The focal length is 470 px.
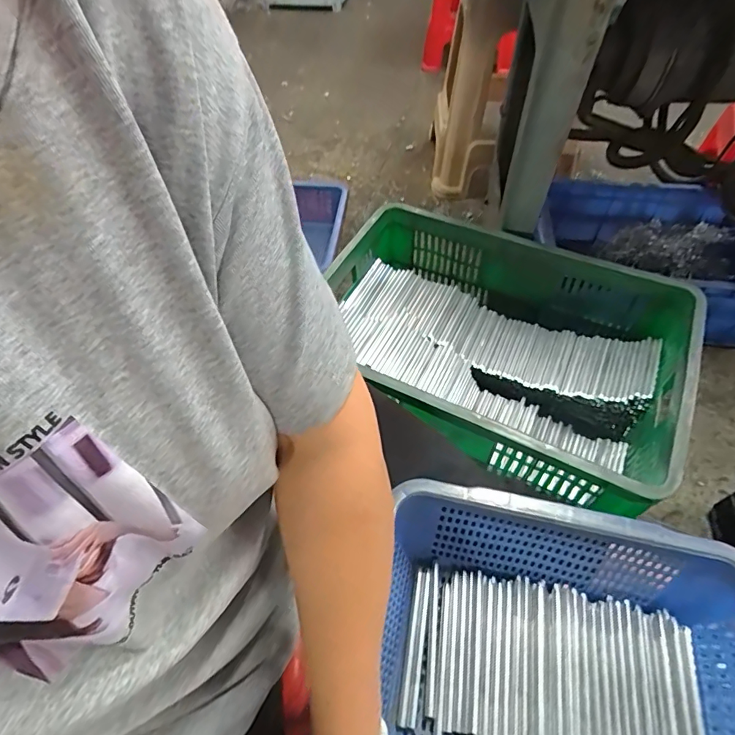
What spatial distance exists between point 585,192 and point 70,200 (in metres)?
1.26

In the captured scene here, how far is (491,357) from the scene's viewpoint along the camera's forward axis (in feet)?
2.99

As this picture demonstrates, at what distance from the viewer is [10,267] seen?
5.27 inches

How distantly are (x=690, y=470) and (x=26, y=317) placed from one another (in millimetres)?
1037

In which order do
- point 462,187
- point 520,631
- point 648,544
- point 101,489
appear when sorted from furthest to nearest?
point 462,187 > point 520,631 > point 648,544 > point 101,489

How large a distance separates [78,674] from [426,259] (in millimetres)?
965

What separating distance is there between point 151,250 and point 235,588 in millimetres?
203

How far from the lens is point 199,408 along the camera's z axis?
183 mm

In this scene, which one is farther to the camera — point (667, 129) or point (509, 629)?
point (667, 129)

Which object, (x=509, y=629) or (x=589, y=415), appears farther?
(x=589, y=415)

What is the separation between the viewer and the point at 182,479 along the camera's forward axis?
0.622 ft

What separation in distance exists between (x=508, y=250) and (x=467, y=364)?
0.801 ft

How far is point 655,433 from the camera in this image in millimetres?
738

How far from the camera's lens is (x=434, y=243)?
100.1 centimetres

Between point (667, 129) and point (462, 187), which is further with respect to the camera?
point (462, 187)

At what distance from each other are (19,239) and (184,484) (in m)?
0.10

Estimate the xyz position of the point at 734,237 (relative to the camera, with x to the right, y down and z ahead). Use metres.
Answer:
(0.863, -0.307, 1.103)

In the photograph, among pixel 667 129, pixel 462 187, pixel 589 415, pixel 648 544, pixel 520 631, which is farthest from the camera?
pixel 462 187

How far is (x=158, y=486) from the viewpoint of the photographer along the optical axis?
0.598 ft

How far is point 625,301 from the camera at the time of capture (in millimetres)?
857

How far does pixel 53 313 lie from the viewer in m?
0.14

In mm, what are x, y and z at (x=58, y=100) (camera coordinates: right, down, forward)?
(-87, -75, 131)

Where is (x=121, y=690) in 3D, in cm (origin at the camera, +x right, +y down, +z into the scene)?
(-10.9, 14.3, 20.8)
